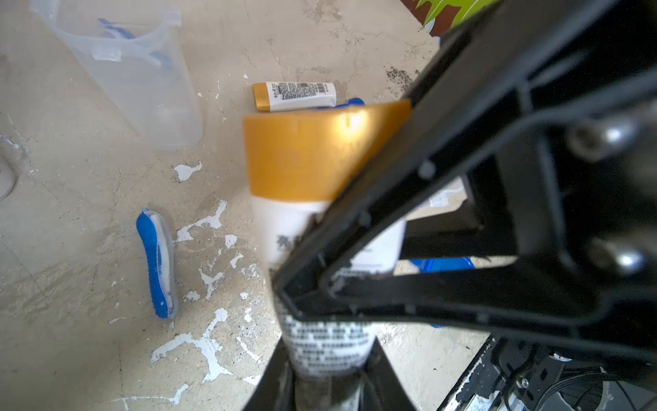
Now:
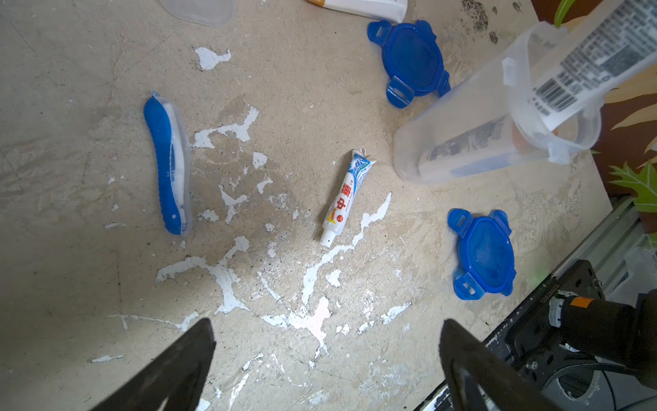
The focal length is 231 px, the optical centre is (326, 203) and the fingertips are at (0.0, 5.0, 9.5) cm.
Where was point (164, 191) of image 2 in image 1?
[153, 284]
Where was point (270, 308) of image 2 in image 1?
[251, 369]
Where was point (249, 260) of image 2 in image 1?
[229, 328]
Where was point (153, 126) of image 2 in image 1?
[143, 234]
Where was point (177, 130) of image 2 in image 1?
[162, 233]
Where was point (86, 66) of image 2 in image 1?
[94, 200]
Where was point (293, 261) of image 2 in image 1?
[268, 321]
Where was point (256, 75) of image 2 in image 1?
[223, 174]
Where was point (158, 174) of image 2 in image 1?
[149, 271]
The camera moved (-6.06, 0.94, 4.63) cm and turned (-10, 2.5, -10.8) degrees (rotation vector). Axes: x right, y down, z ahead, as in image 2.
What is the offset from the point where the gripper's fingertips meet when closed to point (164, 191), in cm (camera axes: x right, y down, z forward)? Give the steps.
In image 1: (153, 284)
Lens distortion: small
Corrected for the turn = (153, 284) rotated by (10, -2.5, 10.8) degrees = (134, 209)
Disparity in x = 134 - 164 = -30 px
Pixels from centre = 134 - 326 = -192 px
Depth = (focal length × move right - pixels from centre × move ahead) / disparity = (231 × (-6.06) - (-192) × 4.63) / (-30) = (-1399.86 - (-888.96)) / (-30) = -510.9 / (-30) = 17.0 cm
Right of the camera = (x - centre x) × depth / focal length = (164 - 326) × 17.0 / 231 = -11.9 cm
Down from the camera = (y - centre y) × depth / focal length = (191 - 203) × 17.0 / 231 = -0.9 cm
Offset = (right, down, depth) - fingertips = (-11.9, -0.9, 17.0) - (0.0, 5.0, 9.5) = (-11.9, -5.9, 7.5) cm
If I closed now, would that point be between the fingertips? no
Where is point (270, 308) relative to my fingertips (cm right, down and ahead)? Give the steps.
In image 1: (251, 369)
Lens distortion: small
Corrected for the turn = (251, 369) rotated by (10, -2.5, 10.8) degrees = (223, 301)
Disparity in x = 223 - 270 = -47 px
Pixels from centre = 223 - 326 = -103 px
Depth = (focal length × move right - pixels from centre × move ahead) / disparity = (231 × (-6.06) - (-103) × 4.63) / (-47) = (-1399.86 - (-476.89)) / (-47) = -922.97 / (-47) = 19.6 cm
Right of the camera ≈ -4.8 cm
Down from the camera ≈ 8.4 cm
Offset = (right, down, depth) - fingertips = (-4.8, 8.4, 19.6) - (0.0, 5.0, 9.5) = (-4.8, 3.4, 10.1) cm
If I closed now, would that point be between the fingertips? no
